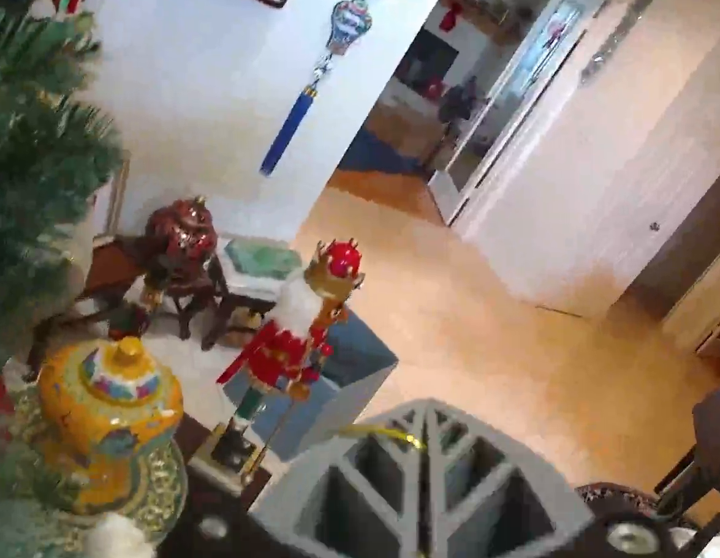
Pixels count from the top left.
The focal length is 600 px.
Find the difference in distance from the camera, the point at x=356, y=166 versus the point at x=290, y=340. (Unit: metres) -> Approx. 3.59 m
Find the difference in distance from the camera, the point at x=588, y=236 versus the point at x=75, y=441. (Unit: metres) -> Approx. 3.29 m
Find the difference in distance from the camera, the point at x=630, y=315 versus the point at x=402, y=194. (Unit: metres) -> Approx. 0.70 m
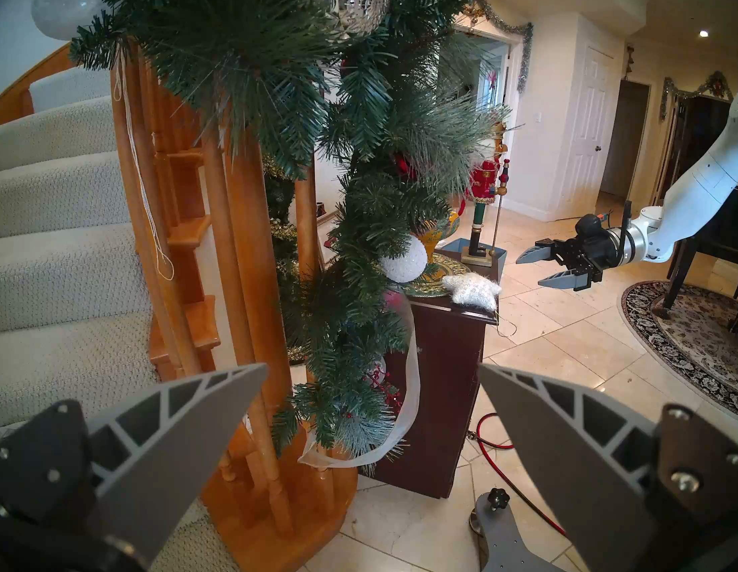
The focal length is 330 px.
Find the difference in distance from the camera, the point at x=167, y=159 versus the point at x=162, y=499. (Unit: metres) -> Approx. 0.74 m
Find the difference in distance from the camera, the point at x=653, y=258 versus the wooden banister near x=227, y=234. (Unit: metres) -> Approx. 0.21 m
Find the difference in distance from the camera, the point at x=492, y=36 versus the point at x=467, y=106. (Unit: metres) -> Approx. 2.87 m
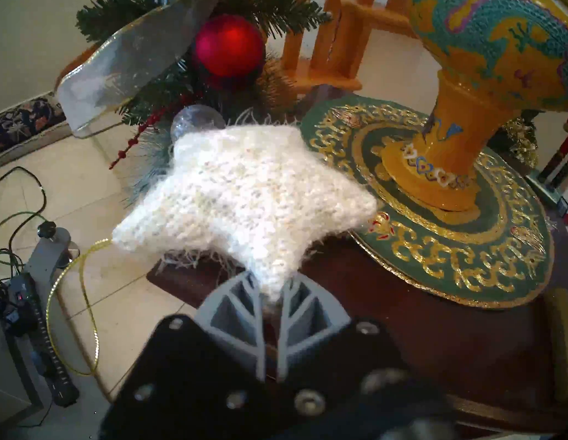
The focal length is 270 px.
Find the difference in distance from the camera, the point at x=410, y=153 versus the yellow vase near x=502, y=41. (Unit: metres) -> Approx. 0.11 m
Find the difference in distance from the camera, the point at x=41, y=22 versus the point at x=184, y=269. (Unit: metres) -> Approx. 0.76 m
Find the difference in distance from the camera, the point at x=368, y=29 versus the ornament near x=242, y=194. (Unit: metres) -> Approx. 0.50 m
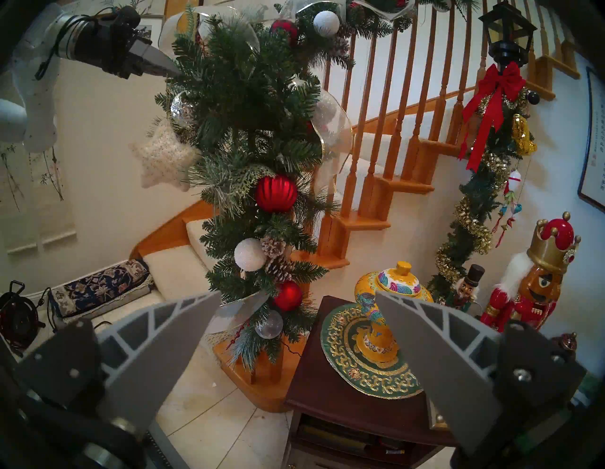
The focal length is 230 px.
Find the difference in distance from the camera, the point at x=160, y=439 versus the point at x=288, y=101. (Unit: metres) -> Approx. 0.32 m
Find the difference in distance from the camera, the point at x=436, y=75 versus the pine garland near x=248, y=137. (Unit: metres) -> Approx. 0.45 m
